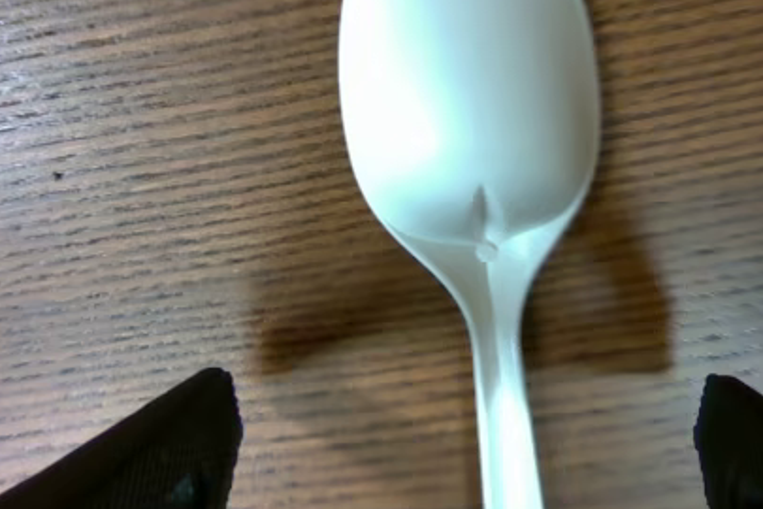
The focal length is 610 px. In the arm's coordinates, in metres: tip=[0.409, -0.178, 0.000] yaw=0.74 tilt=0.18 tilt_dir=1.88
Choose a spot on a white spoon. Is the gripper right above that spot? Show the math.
White spoon: at (466, 40)
Spot straight below the gripper: (462, 372)
Offset right in the picture: about 0.000 m
Offset up in the picture: about 0.054 m
Picture right, in the arm's axes = (cos(yaw), sin(yaw)) = (cos(0.74), sin(0.74)) = (0.738, 0.674)
Picture up, in the arm's axes = (-sin(yaw), cos(yaw)) = (-0.674, 0.738)
Move = offset right * picture right + offset up * picture up = 0.000 * (0.738, 0.674) + 0.054 * (-0.674, 0.738) = (-0.036, 0.040) m
New position = tip + move = (0.409, -0.178) + (-0.036, 0.040) = (0.373, -0.138) m
Length of the move = sqrt((-0.036)^2 + 0.040^2) = 0.054 m
Lined up (within 0.02 m)? 0.054 >= 0.02, so no
